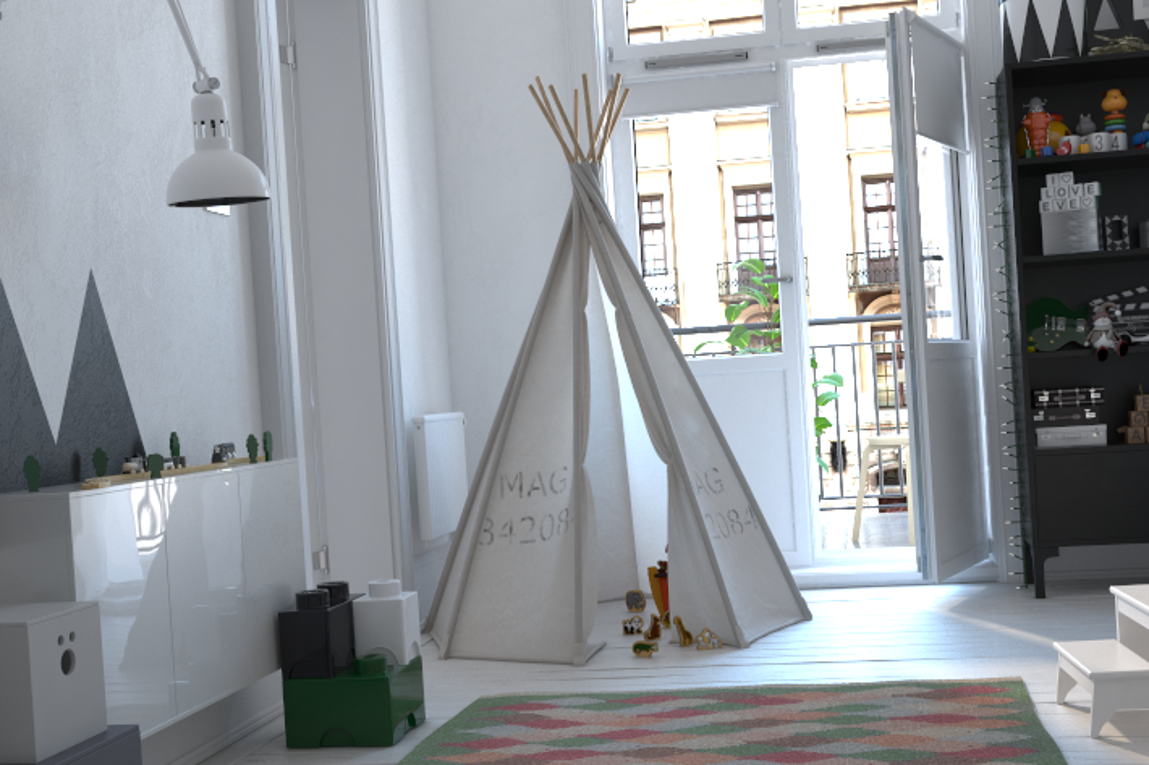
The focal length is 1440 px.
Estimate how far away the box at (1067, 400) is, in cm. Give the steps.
Edges: (1031, 402), (1103, 402)
Actual span ≈ 23.5 cm
Apparent span = 1103 - 1031 = 72 px
Depth = focal length × actual span / apparent span = 1440 × 23.5 / 72 = 470.0 cm
